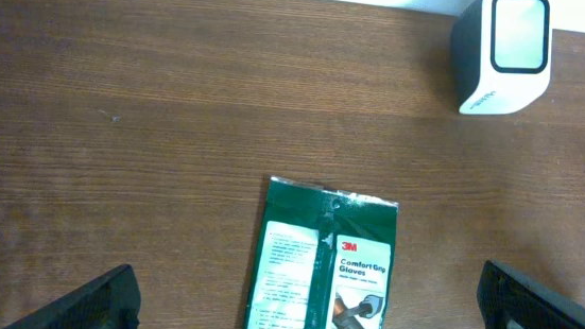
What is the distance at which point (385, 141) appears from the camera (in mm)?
385

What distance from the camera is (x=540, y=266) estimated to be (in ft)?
1.233

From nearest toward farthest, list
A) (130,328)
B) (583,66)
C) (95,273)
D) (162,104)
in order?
(130,328) → (95,273) → (162,104) → (583,66)

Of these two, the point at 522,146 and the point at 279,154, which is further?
the point at 522,146

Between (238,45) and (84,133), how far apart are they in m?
0.180

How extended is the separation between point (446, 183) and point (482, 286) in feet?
1.041

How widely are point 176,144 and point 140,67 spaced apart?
93mm

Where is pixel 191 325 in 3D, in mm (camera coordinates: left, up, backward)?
(89, -143, -313)

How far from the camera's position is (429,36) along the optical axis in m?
0.430

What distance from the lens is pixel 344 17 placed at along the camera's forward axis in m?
0.417

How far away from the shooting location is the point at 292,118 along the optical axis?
37.5 centimetres

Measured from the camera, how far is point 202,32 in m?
0.385

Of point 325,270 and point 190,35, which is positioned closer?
point 325,270

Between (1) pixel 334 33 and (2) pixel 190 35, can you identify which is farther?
(1) pixel 334 33

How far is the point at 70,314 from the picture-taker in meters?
0.072

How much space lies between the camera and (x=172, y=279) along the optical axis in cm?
32.0

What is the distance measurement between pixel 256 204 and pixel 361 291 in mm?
135

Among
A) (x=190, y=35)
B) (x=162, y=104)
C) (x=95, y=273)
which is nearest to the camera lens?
(x=95, y=273)

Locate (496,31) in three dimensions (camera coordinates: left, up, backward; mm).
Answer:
(-216, 142, -350)

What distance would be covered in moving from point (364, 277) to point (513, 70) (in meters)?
0.271

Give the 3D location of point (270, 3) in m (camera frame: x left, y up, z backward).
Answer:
(0.026, 0.190, -0.406)

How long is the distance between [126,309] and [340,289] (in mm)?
274

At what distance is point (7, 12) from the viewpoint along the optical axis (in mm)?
359
